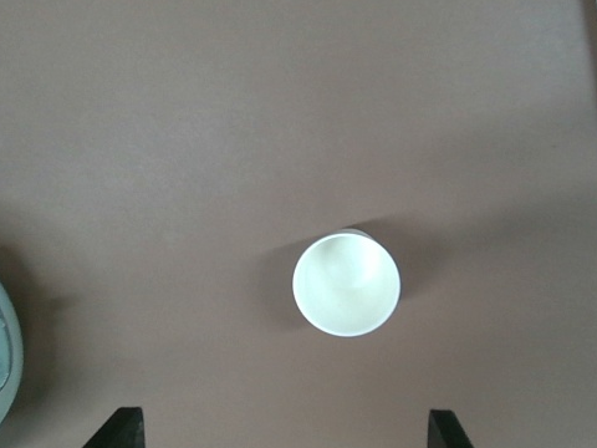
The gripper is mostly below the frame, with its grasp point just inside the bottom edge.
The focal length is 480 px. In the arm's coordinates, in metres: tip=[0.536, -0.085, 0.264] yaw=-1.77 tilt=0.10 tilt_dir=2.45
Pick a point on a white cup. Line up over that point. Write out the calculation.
White cup: at (327, 284)
Spot straight below the gripper: (317, 276)
Error right in the picture ≈ 0.008 m
Error up in the picture ≈ -0.009 m
Picture right, in the arm's axes = (cos(yaw), sin(yaw)) = (cos(-1.77), sin(-1.77)) = (-0.198, -0.980)
Picture up, in the arm's axes = (-sin(yaw), cos(yaw)) = (0.980, -0.198)
Move = error right × picture right + error up × picture up = 0.008 × (-0.198, -0.980) + (-0.009) × (0.980, -0.198) = (-0.010, -0.006) m
Target = tip + move = (0.536, -0.085) + (-0.010, -0.006) = (0.526, -0.091) m
Distance to move = √((-0.010)² + (-0.006)²) = 0.012 m
Lined up to begin with (within 0.02 m)? 0.012 < 0.02, so yes
